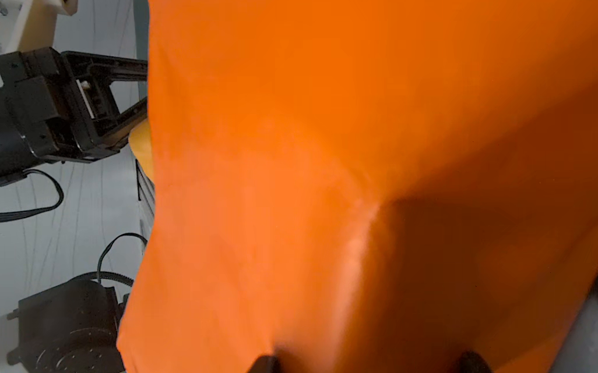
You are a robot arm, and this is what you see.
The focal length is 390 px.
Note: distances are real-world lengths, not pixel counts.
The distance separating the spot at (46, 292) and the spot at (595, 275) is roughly 18.6 in.
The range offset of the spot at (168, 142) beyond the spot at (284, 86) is 2.5 in.
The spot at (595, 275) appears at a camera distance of 3.8 in.
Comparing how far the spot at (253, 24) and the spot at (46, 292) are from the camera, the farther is the spot at (46, 292).
